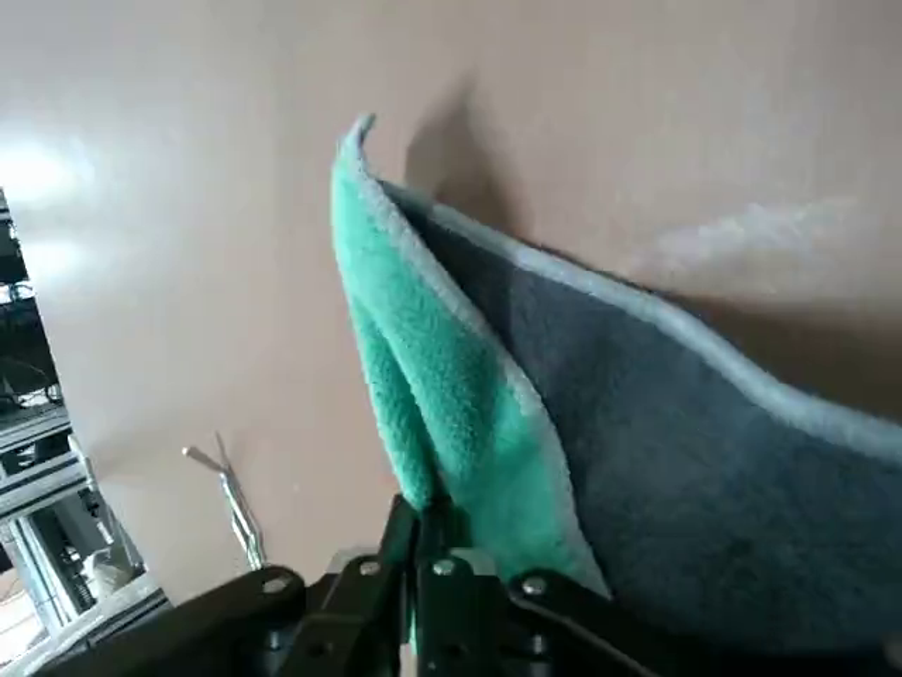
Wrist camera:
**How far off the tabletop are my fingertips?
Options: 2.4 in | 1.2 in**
1.2 in

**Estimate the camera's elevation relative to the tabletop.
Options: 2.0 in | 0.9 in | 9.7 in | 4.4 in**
4.4 in

